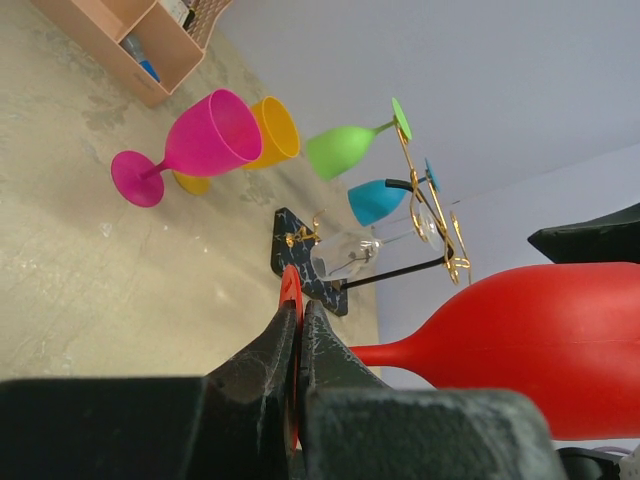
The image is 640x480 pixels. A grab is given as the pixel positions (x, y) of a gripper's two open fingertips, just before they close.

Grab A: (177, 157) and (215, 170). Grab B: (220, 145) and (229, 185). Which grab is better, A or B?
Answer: B

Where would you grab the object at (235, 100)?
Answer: [[162, 129], [168, 197]]

